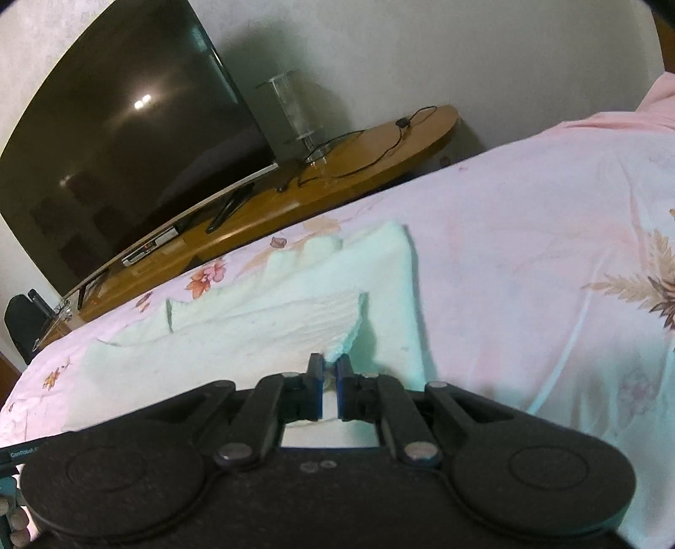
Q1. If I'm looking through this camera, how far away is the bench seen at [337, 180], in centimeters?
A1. The camera is 65.3 cm from the bench seen at [337, 180].

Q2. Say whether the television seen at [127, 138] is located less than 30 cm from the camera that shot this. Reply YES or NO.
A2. NO

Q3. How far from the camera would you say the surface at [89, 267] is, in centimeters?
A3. I'd estimate 90.4 cm.

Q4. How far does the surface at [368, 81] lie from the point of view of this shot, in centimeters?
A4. About 78.8 cm from the camera.

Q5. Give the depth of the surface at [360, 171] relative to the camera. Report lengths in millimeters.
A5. Its depth is about 640 mm.

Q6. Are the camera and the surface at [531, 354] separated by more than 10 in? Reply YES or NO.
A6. NO

